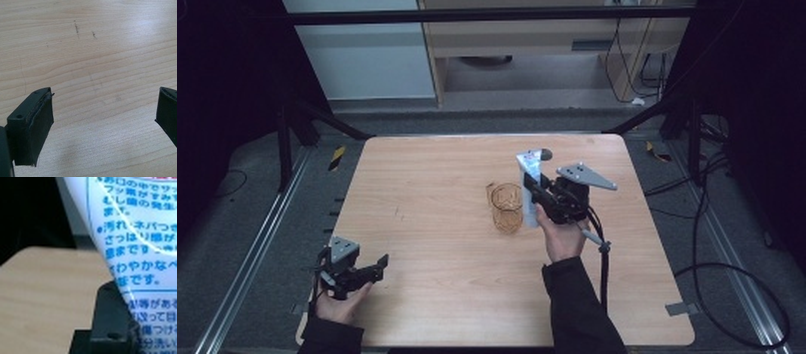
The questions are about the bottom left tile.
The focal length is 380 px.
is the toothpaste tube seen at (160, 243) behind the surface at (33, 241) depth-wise No
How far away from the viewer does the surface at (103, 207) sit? The surface at (103, 207) sits about 9.7 centimeters away.
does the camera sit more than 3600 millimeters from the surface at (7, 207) No
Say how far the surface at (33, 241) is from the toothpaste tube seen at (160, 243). It comes to 160.6 centimeters.
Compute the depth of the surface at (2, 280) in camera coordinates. 62.2 centimeters or so.
